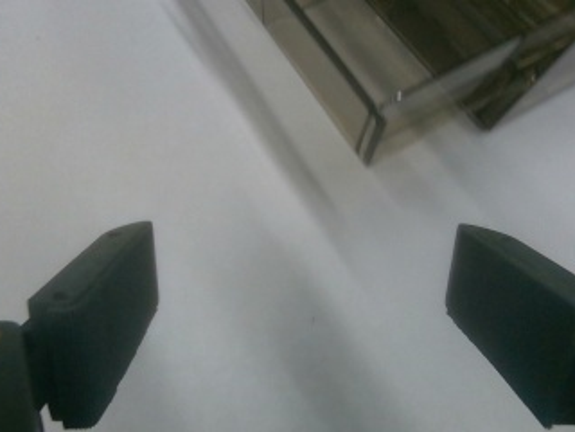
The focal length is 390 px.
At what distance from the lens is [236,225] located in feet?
0.552

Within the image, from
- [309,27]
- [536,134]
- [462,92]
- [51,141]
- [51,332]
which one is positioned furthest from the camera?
[536,134]

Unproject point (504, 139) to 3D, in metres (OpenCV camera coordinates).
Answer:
(0.106, -0.038, 0.197)

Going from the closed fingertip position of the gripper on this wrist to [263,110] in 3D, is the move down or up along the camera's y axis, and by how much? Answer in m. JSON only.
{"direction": "up", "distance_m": 0.060}

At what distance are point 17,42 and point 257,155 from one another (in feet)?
0.461

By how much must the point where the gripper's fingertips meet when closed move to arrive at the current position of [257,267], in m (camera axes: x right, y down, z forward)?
(-0.015, 0.013, 0.050)

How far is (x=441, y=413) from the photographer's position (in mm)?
149

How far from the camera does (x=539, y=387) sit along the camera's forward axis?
0.072 metres

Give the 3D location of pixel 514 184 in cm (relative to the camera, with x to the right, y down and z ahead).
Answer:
(10.6, -1.5, 18.8)

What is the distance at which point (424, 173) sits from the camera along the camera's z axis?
0.186 metres

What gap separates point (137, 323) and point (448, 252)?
0.136 metres

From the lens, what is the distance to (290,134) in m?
0.188

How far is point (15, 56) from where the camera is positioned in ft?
0.621

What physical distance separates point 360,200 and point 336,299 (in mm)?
46

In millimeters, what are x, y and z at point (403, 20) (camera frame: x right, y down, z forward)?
(63, -107, 216)

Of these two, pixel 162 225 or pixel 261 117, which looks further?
pixel 261 117

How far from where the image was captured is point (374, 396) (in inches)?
5.86

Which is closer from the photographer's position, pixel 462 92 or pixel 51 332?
pixel 51 332

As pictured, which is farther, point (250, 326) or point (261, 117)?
point (261, 117)

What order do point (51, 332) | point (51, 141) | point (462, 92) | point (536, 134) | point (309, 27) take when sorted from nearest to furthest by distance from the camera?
point (51, 332) → point (309, 27) → point (462, 92) → point (51, 141) → point (536, 134)

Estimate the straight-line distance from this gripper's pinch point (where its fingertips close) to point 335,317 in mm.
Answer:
58

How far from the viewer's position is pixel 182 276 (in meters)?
0.159

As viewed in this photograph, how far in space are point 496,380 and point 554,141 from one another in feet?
0.398

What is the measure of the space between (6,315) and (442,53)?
0.758 ft

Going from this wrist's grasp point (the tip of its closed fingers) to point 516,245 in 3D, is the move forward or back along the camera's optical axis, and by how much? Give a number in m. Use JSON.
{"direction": "back", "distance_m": 0.027}

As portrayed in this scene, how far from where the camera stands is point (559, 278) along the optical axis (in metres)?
0.073

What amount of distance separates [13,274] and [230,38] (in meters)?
0.153
